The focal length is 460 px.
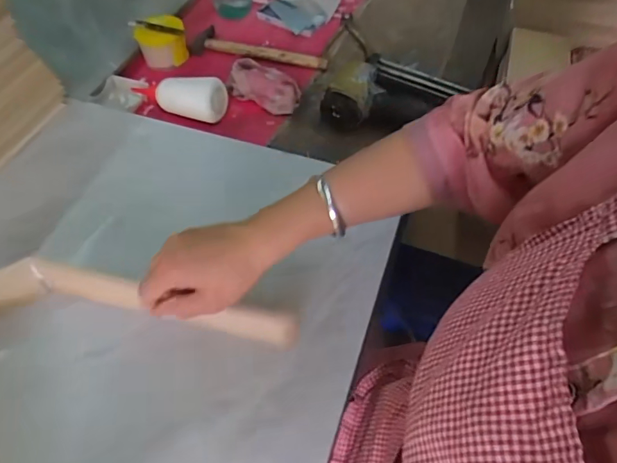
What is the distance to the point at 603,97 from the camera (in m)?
0.27

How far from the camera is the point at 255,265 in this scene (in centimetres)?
40.6

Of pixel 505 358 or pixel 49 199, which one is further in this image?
pixel 49 199

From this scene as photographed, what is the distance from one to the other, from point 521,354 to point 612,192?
4.39 inches

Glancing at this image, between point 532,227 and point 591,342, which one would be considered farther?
point 532,227

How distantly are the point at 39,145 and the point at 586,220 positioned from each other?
2.236ft

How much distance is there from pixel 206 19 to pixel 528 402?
853 mm

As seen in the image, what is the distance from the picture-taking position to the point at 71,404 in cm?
44.6

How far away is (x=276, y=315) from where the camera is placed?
449mm

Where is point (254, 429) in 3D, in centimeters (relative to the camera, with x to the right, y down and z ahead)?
(-4.9, 18.0, 42.7)

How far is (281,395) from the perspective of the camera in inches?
17.56

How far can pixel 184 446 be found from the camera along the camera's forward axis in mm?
423

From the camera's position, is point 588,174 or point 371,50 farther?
point 371,50

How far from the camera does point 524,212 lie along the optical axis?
0.999 feet

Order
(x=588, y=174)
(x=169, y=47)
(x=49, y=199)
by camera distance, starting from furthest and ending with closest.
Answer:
(x=169, y=47)
(x=49, y=199)
(x=588, y=174)

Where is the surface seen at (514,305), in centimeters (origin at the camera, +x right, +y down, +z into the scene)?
(10.7, 3.8, 24.1)

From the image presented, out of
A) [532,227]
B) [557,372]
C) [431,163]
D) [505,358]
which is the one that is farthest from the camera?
[431,163]

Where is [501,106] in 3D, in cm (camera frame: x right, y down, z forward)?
(14.9, -9.6, 35.1)

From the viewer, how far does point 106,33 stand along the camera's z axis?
2.739 ft

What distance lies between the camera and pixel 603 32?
2.646 feet

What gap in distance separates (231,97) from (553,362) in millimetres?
634

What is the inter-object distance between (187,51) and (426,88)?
403 millimetres

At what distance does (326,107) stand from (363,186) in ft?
0.94
